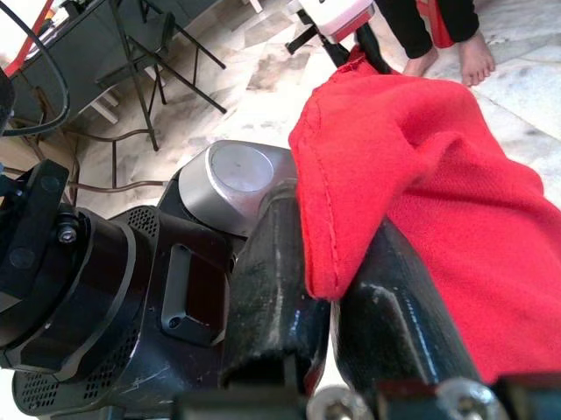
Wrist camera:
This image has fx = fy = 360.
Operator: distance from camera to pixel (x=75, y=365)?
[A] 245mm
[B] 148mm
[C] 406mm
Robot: B
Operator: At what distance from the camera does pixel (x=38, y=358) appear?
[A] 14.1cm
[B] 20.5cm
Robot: A
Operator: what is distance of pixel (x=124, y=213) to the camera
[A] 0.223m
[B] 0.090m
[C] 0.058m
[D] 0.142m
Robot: A
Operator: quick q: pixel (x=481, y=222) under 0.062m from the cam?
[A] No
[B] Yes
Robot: A
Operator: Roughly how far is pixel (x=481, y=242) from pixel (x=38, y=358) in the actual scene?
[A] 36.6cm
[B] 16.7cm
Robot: B
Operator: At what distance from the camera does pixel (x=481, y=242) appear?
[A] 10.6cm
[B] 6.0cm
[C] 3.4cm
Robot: A
